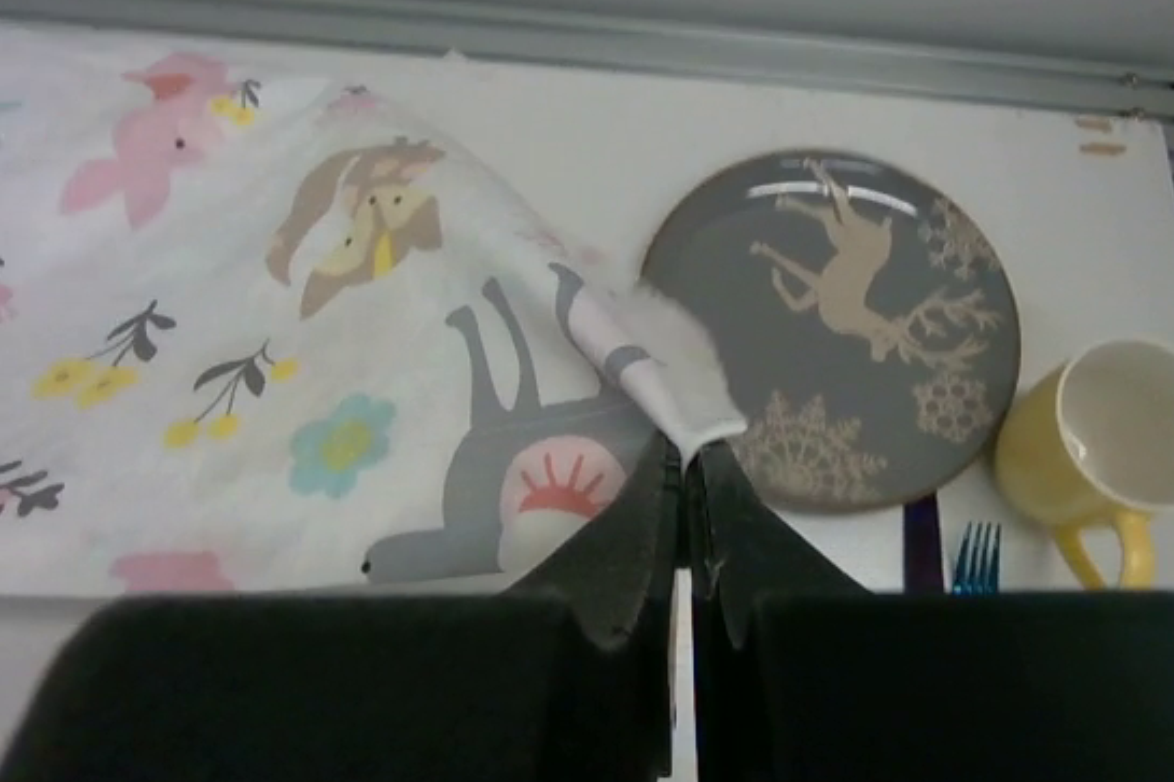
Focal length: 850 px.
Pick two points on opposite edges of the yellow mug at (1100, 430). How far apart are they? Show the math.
Physical span ≈ 7.5 cm
Endpoints: (1049, 373), (1171, 509)
Span in pixels = √((1171 − 1049)² + (509 − 373)²) = 183 px
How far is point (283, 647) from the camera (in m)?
0.033
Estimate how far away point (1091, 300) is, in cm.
50.1
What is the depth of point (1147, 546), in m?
0.354
